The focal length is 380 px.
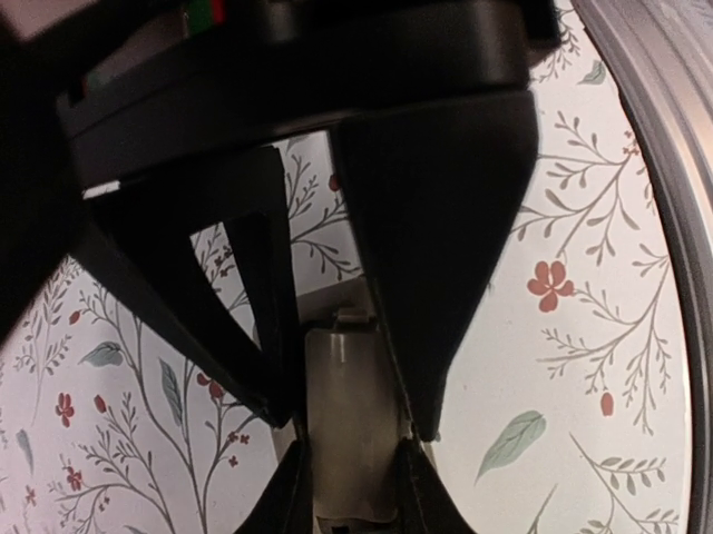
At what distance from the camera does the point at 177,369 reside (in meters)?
0.140

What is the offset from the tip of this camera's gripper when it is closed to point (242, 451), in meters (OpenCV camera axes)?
(-0.042, 0.018, 0.032)

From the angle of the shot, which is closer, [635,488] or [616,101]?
[635,488]

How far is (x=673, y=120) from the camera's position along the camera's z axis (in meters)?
0.136

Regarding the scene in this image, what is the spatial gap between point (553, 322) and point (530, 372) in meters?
0.020

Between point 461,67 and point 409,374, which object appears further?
point 409,374

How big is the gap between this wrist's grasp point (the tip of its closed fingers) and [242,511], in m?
0.064

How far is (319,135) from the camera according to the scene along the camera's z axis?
6.52 inches

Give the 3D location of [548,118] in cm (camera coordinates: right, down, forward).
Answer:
(8.8, -6.5, 14.8)

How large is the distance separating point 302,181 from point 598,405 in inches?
5.74

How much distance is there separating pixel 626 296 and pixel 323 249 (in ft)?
0.391

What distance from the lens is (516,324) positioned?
124 millimetres

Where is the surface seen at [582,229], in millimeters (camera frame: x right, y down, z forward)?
(89, -13, 130)

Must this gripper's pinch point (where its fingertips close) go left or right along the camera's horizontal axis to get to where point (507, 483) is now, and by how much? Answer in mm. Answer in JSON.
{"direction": "right", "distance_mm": 51}

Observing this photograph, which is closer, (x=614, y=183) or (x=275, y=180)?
(x=275, y=180)

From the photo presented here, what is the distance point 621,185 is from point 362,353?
5.17 inches

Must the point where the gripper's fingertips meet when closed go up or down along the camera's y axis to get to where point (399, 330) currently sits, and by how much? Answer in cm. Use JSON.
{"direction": "up", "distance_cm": 4.1}

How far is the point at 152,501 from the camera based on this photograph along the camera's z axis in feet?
0.403

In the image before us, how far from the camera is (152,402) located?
0.451 ft

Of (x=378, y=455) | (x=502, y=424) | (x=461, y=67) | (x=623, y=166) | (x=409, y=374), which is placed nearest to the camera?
(x=461, y=67)

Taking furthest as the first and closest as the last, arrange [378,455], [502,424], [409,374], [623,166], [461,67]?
[623,166]
[502,424]
[378,455]
[409,374]
[461,67]

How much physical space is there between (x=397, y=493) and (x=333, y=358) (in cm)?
4.2

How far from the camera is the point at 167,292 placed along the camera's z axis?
2.52 inches

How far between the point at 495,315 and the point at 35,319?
0.238 meters

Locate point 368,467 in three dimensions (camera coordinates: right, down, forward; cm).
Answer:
(0.4, 5.2, 8.7)

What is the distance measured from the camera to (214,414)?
13.2cm

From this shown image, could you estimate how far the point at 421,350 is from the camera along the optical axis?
5.9cm
